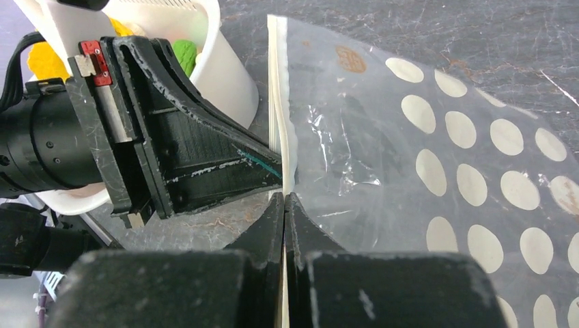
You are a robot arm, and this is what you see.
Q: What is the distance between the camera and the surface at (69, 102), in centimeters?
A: The surface at (69, 102) sits about 15.8 centimeters away.
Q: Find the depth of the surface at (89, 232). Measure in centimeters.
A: Depth: 46.9 centimeters.
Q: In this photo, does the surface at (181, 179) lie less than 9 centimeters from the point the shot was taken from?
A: no
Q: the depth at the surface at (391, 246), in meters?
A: It's 0.192 meters away.
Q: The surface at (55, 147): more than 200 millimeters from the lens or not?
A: no
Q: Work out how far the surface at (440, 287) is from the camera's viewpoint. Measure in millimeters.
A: 31 millimeters.
